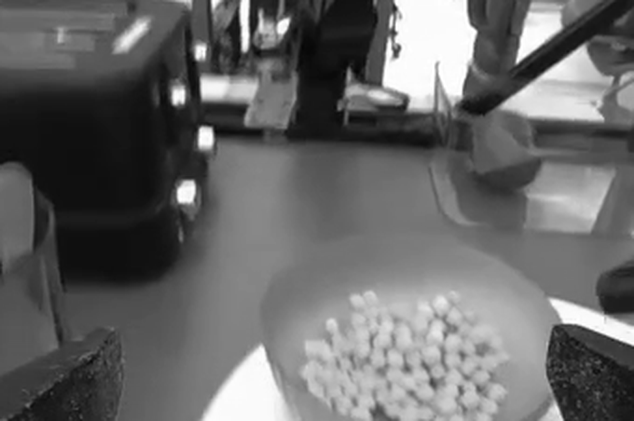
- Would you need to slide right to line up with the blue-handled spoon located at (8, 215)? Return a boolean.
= false
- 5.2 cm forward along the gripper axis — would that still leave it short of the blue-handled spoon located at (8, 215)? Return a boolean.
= true
